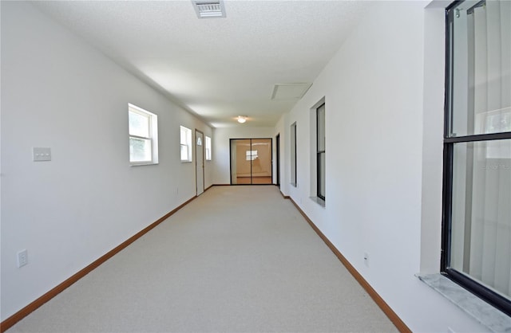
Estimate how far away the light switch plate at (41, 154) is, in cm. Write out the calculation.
Endpoints: (32, 154), (51, 154)
Real size ≈ 15.1 cm
Size in pixels = 51 - 32 = 19 px
Focal length ≈ 240 px
Distance = focal length * real size / size in pixels = 240 * 15.1 / 19 = 190.7 cm
